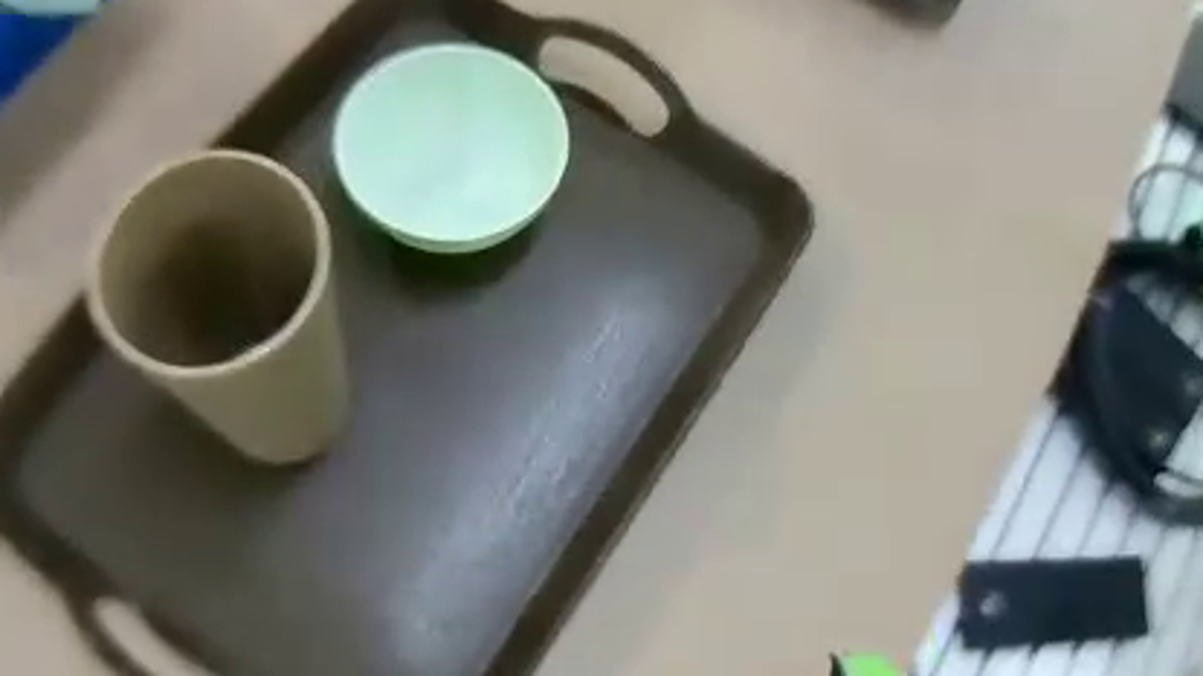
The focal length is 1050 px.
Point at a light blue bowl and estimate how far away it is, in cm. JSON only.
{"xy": [450, 137], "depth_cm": 53.6}
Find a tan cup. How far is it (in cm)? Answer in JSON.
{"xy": [210, 288], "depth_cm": 43.7}
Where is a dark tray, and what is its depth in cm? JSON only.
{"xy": [384, 587], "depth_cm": 47.8}
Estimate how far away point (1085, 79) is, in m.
0.659
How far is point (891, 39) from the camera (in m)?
0.642
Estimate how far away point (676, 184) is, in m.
0.574
